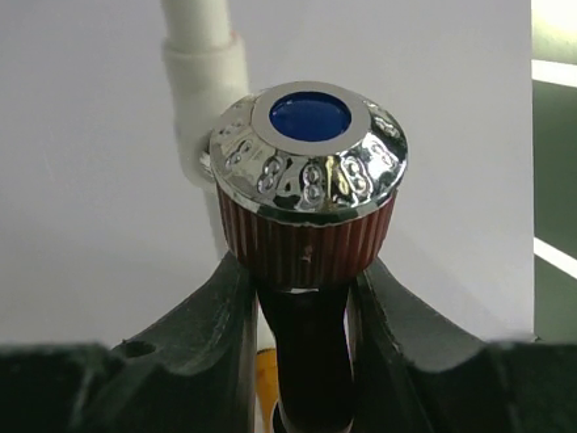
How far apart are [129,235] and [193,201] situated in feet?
0.293

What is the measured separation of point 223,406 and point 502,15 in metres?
0.782

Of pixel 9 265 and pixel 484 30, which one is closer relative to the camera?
pixel 9 265

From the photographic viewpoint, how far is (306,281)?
0.357ft

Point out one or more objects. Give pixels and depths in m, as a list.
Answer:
- chrome cap [308, 155]: 0.095 m

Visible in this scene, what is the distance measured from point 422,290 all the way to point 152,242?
0.438 m

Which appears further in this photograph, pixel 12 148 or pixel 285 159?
pixel 12 148

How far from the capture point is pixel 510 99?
0.765 m

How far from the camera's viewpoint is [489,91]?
748mm

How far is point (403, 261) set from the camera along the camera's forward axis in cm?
80.4

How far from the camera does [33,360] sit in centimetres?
3.5

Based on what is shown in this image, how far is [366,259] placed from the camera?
110 mm

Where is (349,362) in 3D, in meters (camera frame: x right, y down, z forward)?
(0.015, 0.036, 0.130)

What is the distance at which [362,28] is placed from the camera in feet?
2.139

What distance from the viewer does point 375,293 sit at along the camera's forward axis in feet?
0.332

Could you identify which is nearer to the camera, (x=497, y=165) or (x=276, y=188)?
(x=276, y=188)

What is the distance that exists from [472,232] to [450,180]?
0.362ft

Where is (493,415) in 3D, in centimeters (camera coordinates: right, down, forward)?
(1.6, 1.6, 4.1)
